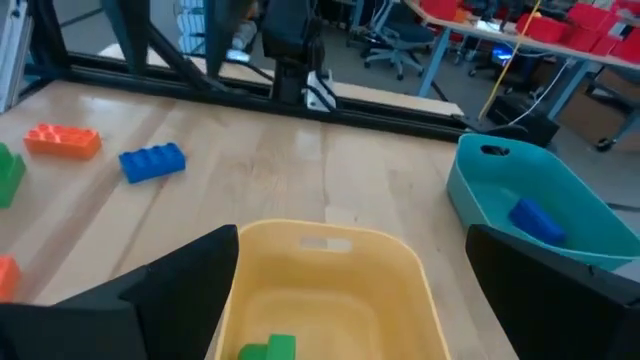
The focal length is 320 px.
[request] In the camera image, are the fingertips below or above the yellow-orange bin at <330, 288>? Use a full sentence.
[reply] In the camera image, the fingertips are above the yellow-orange bin at <330, 288>.
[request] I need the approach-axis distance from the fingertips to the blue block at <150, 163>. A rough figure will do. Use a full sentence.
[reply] In the gripper's forward direction, the gap from the tips to the blue block at <150, 163> measures 24 cm.
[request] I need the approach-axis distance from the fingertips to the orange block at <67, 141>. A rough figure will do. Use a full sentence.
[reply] In the gripper's forward direction, the gap from the tips to the orange block at <67, 141> measures 25 cm.
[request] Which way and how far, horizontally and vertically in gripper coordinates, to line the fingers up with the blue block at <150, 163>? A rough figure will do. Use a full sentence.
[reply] The alignment correction needed for the blue block at <150, 163> in the gripper's frame is 20 cm left and 5 cm down.
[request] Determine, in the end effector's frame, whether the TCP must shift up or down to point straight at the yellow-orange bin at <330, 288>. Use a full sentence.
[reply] For pointing at the yellow-orange bin at <330, 288>, the required vertical shift in the gripper frame is down.
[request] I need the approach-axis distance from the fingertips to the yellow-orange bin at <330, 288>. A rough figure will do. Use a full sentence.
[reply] In the gripper's forward direction, the gap from the tips to the yellow-orange bin at <330, 288> measures 13 cm.
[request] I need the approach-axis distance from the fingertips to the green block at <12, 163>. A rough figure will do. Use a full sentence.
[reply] In the gripper's forward direction, the gap from the tips to the green block at <12, 163> measures 20 cm.
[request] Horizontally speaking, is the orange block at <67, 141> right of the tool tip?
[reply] no
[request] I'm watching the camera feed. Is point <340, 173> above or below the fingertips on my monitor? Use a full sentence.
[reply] In the shot, point <340, 173> is above the fingertips.
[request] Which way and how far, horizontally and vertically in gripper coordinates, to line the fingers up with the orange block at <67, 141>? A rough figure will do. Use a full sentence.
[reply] The alignment correction needed for the orange block at <67, 141> in the end effector's frame is 29 cm left and 3 cm down.
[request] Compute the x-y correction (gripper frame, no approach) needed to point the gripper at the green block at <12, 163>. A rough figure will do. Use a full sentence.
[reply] The sideways and vertical offset from the gripper's axis to the green block at <12, 163> is 31 cm left and 4 cm down.
